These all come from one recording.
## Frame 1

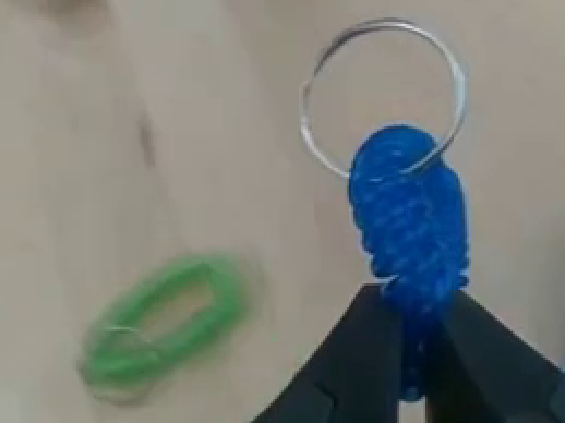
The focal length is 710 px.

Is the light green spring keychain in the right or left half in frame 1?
left

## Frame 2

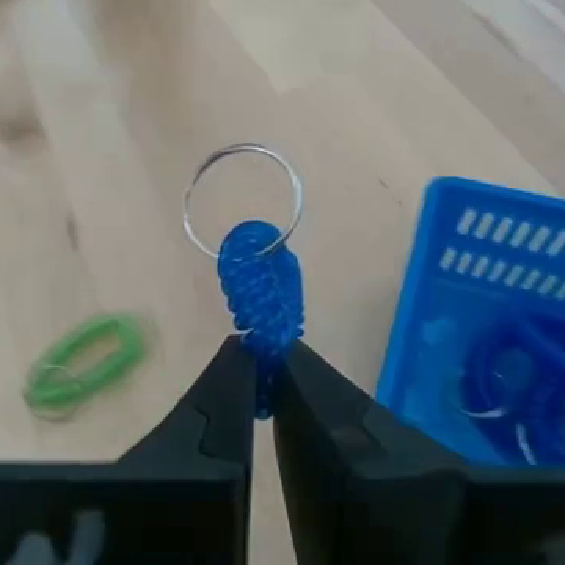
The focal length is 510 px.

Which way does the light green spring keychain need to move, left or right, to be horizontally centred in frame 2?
right

